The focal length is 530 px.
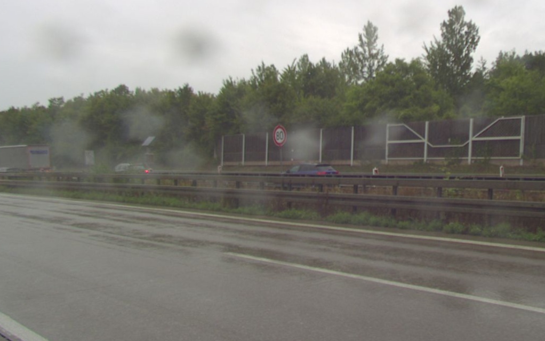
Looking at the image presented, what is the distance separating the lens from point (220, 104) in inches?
2544

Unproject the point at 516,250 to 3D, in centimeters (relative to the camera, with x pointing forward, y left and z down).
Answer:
(1011, -487, 156)

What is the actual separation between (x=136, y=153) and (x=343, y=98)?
110ft

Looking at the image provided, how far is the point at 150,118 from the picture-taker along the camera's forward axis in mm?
74484

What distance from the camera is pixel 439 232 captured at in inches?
443

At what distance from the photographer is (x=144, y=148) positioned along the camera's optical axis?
75453 mm

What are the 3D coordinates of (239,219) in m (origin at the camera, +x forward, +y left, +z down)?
(14.82, 0.86, 1.29)

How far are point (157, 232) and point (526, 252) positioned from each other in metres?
8.01

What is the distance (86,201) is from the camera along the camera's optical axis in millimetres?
24911

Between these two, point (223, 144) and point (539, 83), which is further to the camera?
point (223, 144)

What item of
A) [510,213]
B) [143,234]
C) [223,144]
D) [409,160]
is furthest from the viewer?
[223,144]

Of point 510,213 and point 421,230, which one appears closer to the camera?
point 510,213

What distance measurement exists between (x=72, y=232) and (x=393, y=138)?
34340mm

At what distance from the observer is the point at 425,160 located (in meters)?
40.9

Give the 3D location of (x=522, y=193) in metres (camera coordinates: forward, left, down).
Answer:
(11.20, -5.55, 0.51)

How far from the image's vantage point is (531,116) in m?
34.2

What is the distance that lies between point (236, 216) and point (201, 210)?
5.81 feet

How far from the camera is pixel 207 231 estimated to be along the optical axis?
1239 cm

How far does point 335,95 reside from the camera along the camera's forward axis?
7062cm

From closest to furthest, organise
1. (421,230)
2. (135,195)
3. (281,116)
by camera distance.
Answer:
1. (421,230)
2. (135,195)
3. (281,116)

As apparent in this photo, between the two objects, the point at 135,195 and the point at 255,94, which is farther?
the point at 255,94

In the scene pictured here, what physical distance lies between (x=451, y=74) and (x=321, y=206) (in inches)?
1935

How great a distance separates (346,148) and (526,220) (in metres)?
37.1
